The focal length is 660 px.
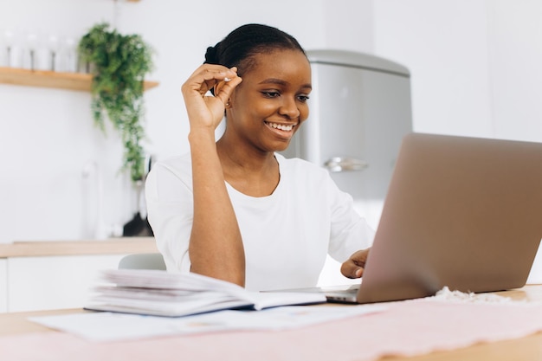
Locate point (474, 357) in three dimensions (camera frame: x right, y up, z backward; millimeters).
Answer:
(174, -152, -570)

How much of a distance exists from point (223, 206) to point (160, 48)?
2.19 m

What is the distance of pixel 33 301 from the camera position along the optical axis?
2.35 metres

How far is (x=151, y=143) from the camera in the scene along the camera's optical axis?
3227 mm

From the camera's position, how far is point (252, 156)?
1.65 m

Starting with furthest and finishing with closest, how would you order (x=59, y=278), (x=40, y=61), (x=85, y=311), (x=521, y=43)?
(x=521, y=43) > (x=40, y=61) > (x=59, y=278) > (x=85, y=311)

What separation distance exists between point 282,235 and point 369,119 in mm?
1845

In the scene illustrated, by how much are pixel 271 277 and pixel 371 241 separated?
11.9 inches

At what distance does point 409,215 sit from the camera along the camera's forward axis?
903mm

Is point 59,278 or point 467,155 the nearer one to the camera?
point 467,155

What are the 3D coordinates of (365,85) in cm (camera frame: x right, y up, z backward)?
(47, 48, -332)

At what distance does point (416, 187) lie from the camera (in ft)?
2.93

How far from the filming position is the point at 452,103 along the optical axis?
3756 mm

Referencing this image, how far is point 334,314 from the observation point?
2.39 ft

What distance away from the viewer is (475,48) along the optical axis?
3791mm

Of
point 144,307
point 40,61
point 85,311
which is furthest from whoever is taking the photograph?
point 40,61

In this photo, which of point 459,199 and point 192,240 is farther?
point 192,240

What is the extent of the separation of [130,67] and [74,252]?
3.18 feet

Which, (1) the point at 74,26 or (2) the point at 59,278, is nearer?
(2) the point at 59,278

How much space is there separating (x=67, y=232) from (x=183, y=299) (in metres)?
2.41

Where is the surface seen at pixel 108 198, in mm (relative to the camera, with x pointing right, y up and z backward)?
(-760, -85, -3111)

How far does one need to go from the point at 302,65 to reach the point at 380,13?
7.17 ft

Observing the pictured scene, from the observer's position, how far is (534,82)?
137 inches
